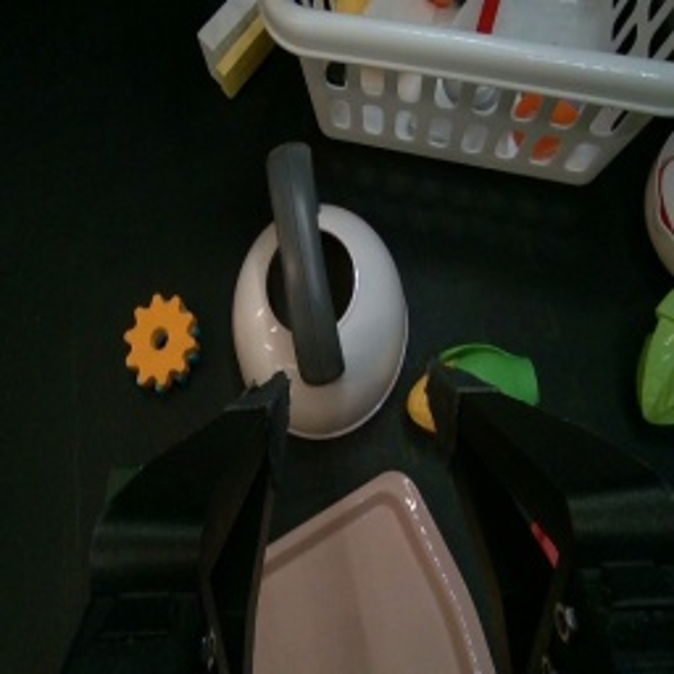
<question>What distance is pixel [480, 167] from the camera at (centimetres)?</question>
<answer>About 34.3 centimetres</answer>
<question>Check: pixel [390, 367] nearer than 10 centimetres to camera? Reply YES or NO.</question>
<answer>NO</answer>
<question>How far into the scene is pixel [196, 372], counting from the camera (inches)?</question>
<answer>About 12.4 inches</answer>
